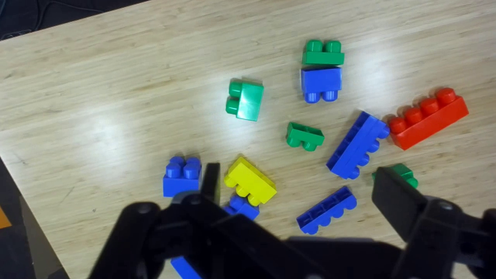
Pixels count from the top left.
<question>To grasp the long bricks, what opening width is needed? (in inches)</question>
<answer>2.0 inches</answer>
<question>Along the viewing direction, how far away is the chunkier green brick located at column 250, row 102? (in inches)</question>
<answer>19.3 inches</answer>
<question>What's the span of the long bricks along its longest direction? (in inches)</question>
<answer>5.0 inches</answer>
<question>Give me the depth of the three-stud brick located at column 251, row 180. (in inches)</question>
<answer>21.4 inches</answer>
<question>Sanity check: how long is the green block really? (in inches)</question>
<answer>2.7 inches</answer>
